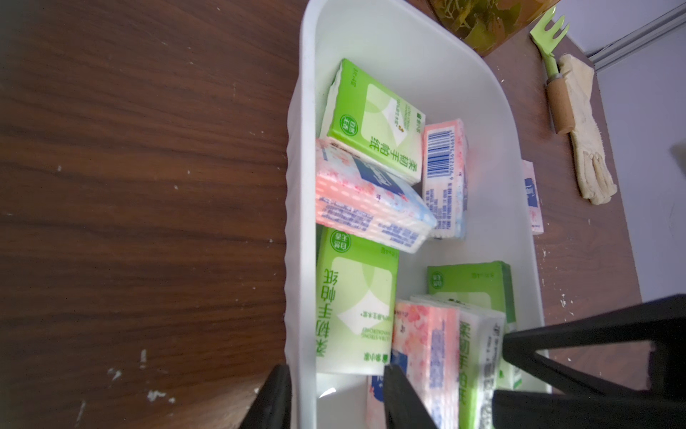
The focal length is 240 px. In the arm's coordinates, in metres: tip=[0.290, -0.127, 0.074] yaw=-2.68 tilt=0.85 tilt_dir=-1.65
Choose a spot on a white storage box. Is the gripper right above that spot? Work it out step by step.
White storage box: at (379, 33)
Spot straight below the gripper: (315, 354)
Error right in the image ≈ 0.022 m
Error up in the image ≈ 0.166 m
Image right, in the arm's axes = (cos(yaw), sin(yaw)) = (cos(-2.68), sin(-2.68)) = (-0.895, -0.445)
Image up, in the arm's axes = (-sin(yaw), cos(yaw)) = (0.445, -0.895)
Move = error right * image right + error up * image up = 0.022 * (-0.895, -0.445) + 0.166 * (0.445, -0.895) = (0.054, -0.158) m
Goal = tip + move = (0.290, -0.127) + (0.054, -0.158) = (0.344, -0.285) m
Length of the move = sqrt(0.054^2 + (-0.158)^2) = 0.167 m
Lined up (within 0.02 m)? 0.167 >= 0.02, so no
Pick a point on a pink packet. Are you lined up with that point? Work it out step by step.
Pink packet: at (425, 352)
Spot straight below the gripper: (315, 354)
Error right in the image ≈ 0.053 m
Error up in the image ≈ -0.001 m
Image right, in the arm's axes = (cos(yaw), sin(yaw)) = (cos(-2.68), sin(-2.68)) = (-0.895, -0.445)
Image up, in the arm's axes = (-sin(yaw), cos(yaw)) = (0.445, -0.895)
Move = error right * image right + error up * image up = 0.053 * (-0.895, -0.445) + (-0.001) * (0.445, -0.895) = (-0.048, -0.023) m
Goal = tip + move = (0.290, -0.127) + (-0.048, -0.023) = (0.242, -0.150) m
Length of the move = sqrt((-0.048)^2 + (-0.023)^2) = 0.053 m
Lined up (within 0.02 m)? 0.053 >= 0.02, so no
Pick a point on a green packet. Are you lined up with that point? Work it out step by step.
Green packet: at (356, 264)
Spot straight below the gripper: (315, 354)
Error right in the image ≈ 0.022 m
Error up in the image ≈ 0.042 m
Image right, in the arm's axes = (cos(yaw), sin(yaw)) = (cos(-2.68), sin(-2.68)) = (-0.895, -0.445)
Image up, in the arm's axes = (-sin(yaw), cos(yaw)) = (0.445, -0.895)
Move = error right * image right + error up * image up = 0.022 * (-0.895, -0.445) + 0.042 * (0.445, -0.895) = (-0.001, -0.047) m
Goal = tip + move = (0.290, -0.127) + (-0.001, -0.047) = (0.289, -0.174) m
Length of the move = sqrt((-0.001)^2 + (-0.047)^2) = 0.047 m
Lined up (within 0.02 m)? 0.047 >= 0.02, so no
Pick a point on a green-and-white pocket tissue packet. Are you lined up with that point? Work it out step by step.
Green-and-white pocket tissue packet: at (372, 124)
Spot straight below the gripper: (315, 354)
Error right in the image ≈ 0.033 m
Error up in the image ≈ 0.128 m
Image right, in the arm's axes = (cos(yaw), sin(yaw)) = (cos(-2.68), sin(-2.68)) = (-0.895, -0.445)
Image up, in the arm's axes = (-sin(yaw), cos(yaw)) = (0.445, -0.895)
Move = error right * image right + error up * image up = 0.033 * (-0.895, -0.445) + 0.128 * (0.445, -0.895) = (0.027, -0.129) m
Goal = tip + move = (0.290, -0.127) + (0.027, -0.129) = (0.317, -0.256) m
Length of the move = sqrt(0.027^2 + (-0.129)^2) = 0.132 m
Lined up (within 0.02 m)? 0.132 >= 0.02, so no
